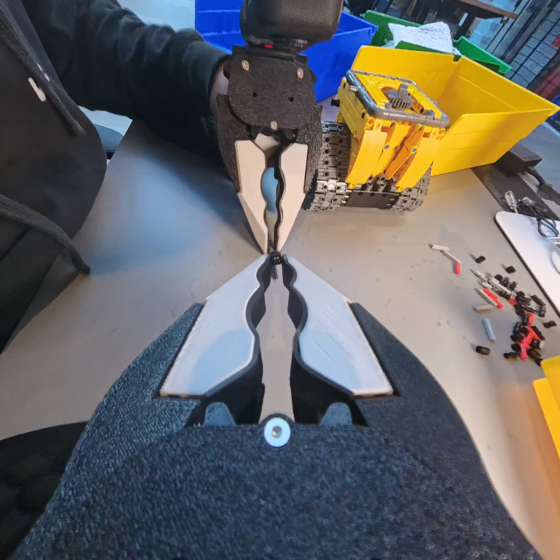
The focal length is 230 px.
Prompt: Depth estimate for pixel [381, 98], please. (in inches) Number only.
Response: 8.8

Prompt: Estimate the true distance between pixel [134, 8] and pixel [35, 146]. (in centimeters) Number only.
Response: 385.0

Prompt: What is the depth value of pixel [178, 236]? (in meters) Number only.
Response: 0.238

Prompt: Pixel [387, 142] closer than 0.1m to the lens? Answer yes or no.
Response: no

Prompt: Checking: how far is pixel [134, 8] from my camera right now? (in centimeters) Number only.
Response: 248.4

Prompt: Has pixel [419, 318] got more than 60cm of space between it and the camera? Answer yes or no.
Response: no

